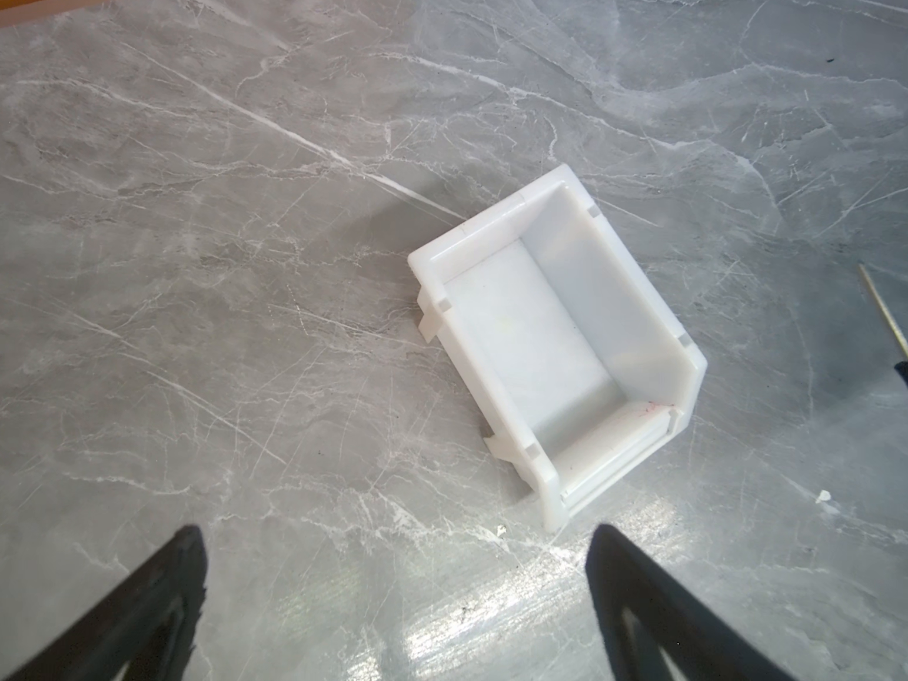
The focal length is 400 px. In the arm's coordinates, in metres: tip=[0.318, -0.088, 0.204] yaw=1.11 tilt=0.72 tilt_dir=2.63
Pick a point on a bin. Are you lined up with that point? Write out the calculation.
Bin: pixel (485, 225)
Where the gripper would land if lowered vertically: (385, 474)
Error right in the picture ≈ 0.059 m
Error up in the picture ≈ 0.140 m
Picture right, in the arm's axes = (cos(yaw), sin(yaw)) = (cos(1.11), sin(1.11)) = (0.445, 0.896)
Picture up, in the arm's axes = (-sin(yaw), cos(yaw)) = (-0.896, 0.445)
Move = error right × picture right + error up × picture up = 0.059 × (0.445, 0.896) + 0.140 × (-0.896, 0.445) = (-0.099, 0.115) m
Target = tip + move = (0.318, -0.088) + (-0.099, 0.115) = (0.219, 0.027) m
Distance to move = √((-0.099)² + 0.115²) = 0.152 m
Lined up (within 0.02 m)? 0.152 ≥ 0.02, so no
